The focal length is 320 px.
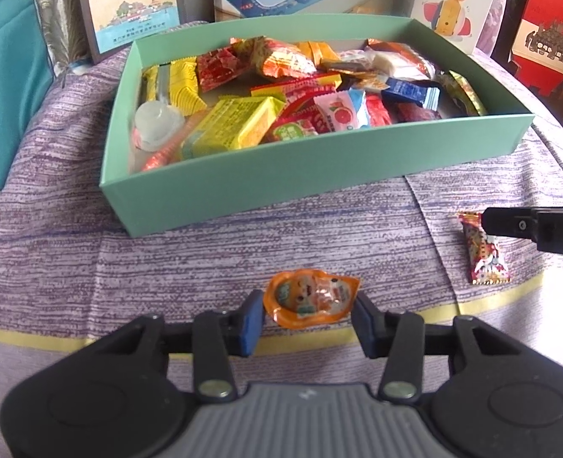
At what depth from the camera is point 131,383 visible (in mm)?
59

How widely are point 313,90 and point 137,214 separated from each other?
0.170m

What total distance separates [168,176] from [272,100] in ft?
0.366

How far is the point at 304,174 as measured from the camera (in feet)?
0.686

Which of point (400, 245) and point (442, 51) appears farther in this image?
point (442, 51)

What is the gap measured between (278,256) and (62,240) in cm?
17.2

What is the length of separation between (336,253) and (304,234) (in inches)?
1.00

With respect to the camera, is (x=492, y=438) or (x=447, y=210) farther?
(x=447, y=210)

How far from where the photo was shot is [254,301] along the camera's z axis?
12.7cm

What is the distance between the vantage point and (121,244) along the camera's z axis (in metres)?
0.207

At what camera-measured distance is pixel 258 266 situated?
0.200 metres

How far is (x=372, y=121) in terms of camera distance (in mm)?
250

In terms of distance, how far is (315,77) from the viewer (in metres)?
0.265

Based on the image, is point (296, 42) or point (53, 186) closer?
point (53, 186)

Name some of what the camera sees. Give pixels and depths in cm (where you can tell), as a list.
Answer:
- teal bag [3,90]
- red box [557,21]
- duck card [455,1]: 35.2 cm
- orange jelly cup snack [310,296]: 14.7 cm
- green box [261,186]: 20.6 cm

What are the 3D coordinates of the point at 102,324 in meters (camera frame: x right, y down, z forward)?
(-0.116, 0.062, 0.173)

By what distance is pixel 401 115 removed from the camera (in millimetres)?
287

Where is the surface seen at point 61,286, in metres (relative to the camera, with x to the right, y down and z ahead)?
(-0.160, 0.042, 0.185)
